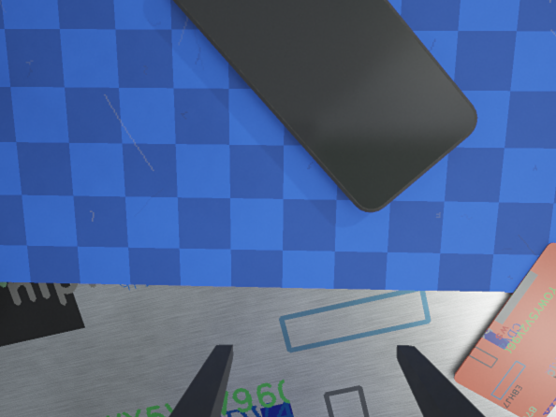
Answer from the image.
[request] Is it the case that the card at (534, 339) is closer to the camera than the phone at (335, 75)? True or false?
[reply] false
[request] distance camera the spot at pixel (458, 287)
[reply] about 0.192 metres
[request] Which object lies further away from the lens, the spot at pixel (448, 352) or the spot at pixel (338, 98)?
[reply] the spot at pixel (448, 352)
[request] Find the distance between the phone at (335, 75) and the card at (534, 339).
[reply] about 0.164 metres
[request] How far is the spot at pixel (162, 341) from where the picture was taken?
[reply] about 0.207 metres
